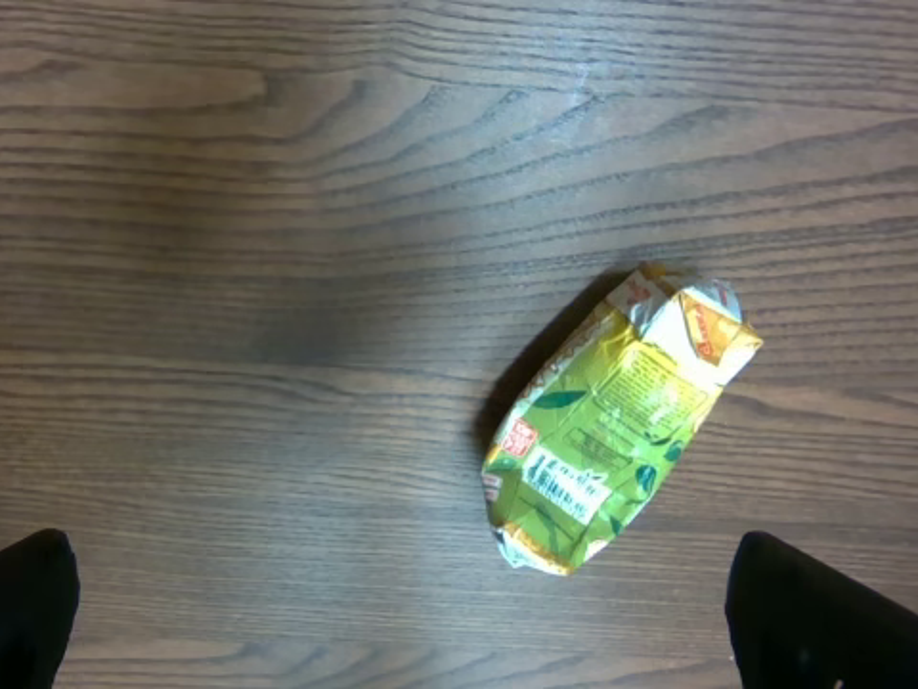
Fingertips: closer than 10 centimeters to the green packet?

no

